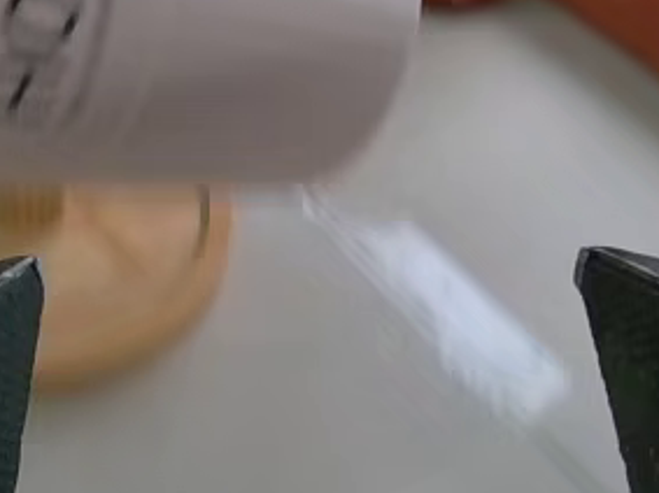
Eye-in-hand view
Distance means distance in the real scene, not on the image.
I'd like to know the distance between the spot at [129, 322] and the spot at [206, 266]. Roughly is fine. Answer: 3cm
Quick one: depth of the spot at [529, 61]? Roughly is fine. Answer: 40cm
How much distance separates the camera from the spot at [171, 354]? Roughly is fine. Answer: 26cm
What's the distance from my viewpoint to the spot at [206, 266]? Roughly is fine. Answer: 28cm
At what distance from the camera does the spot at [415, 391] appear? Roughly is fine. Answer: 28cm
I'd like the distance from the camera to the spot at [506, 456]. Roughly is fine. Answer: 27cm
